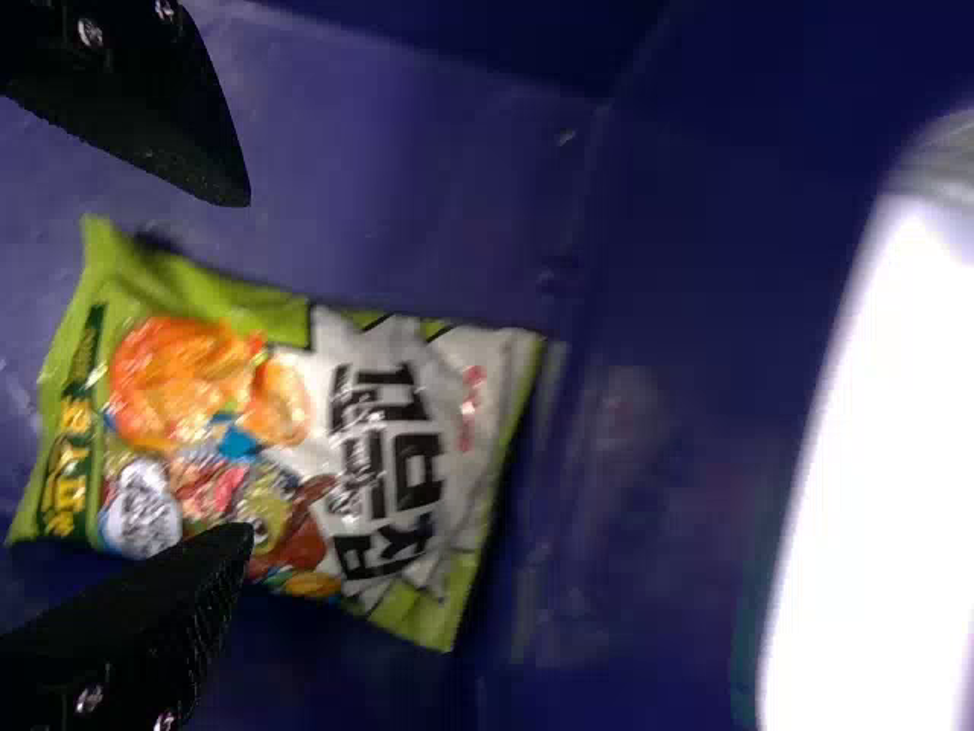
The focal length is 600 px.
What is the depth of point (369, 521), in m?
0.28
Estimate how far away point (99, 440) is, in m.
0.28
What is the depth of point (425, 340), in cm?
31.2
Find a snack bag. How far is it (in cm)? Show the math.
Pixel: (382, 474)
Edge pixels: (38, 377), (496, 496)
Size in the image = √((496 − 38)² + (496 − 377)²) = 473 px
Real size ≈ 23.7 cm
Depth = focal length × real size ÷ size in the image = 600 × 23.7 ÷ 473 = 30.1 cm
